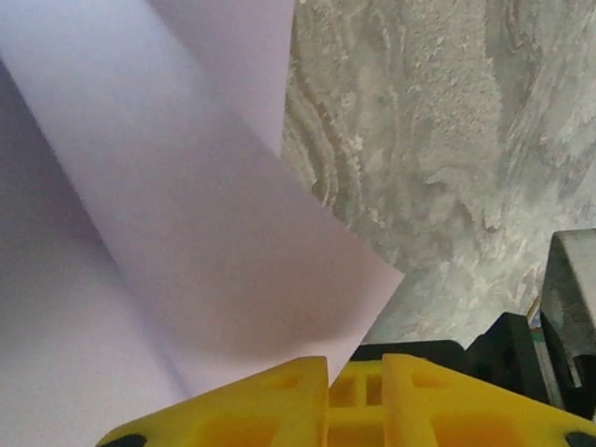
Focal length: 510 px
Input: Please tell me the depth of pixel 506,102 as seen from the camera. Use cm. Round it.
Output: ~23 centimetres
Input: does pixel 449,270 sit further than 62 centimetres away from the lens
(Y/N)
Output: N
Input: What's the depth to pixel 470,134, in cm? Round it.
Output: ~21 centimetres
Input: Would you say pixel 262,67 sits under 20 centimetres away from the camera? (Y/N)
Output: Y
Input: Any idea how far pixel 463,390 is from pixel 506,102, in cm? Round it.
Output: ~19 centimetres
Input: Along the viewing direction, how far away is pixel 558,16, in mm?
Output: ~239 millimetres
